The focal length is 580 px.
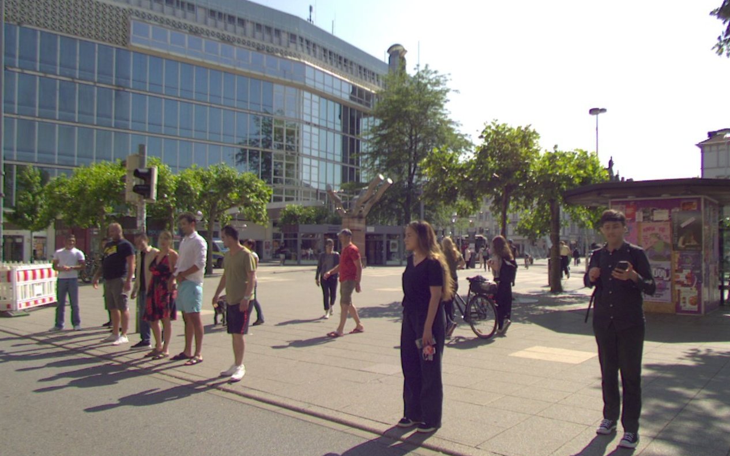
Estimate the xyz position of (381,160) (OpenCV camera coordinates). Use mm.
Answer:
(1813, -7059, 61726)

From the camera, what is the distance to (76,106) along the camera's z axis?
57267mm

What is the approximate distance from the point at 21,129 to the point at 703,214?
5840cm

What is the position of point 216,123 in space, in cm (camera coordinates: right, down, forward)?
(-1697, -1170, 6683)

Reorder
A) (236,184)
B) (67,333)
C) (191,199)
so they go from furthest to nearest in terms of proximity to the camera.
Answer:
(236,184)
(191,199)
(67,333)

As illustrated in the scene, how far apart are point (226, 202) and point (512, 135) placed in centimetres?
2119

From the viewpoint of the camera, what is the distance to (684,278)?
474 inches

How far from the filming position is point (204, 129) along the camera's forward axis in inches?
2601

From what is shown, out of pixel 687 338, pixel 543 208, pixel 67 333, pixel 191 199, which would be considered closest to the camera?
pixel 687 338

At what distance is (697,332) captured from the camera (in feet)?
32.2

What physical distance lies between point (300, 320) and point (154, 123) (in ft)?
184

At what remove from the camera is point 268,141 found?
70917 mm

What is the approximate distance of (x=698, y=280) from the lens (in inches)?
467

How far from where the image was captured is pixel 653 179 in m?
11.4

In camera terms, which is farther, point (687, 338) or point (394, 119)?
point (394, 119)

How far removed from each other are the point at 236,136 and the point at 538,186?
57286mm

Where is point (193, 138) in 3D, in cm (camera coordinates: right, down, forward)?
(-1888, -962, 6456)

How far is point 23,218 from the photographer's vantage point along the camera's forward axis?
40.6 m

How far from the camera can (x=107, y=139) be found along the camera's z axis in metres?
59.5

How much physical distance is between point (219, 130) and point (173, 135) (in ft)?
17.2

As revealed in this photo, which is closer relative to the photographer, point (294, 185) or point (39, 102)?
point (39, 102)

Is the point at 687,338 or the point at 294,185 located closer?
the point at 687,338

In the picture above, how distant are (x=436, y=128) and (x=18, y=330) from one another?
2114 inches
